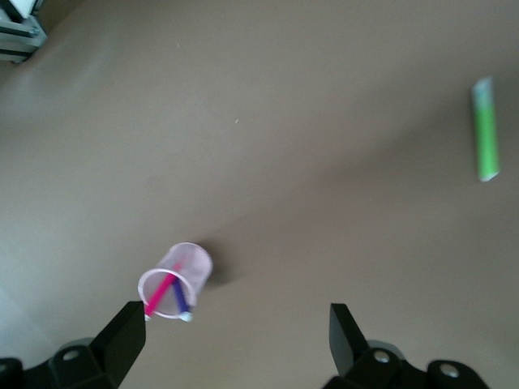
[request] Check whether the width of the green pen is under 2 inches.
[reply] yes
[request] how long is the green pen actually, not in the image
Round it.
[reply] 5 inches
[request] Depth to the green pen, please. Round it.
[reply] 16 inches
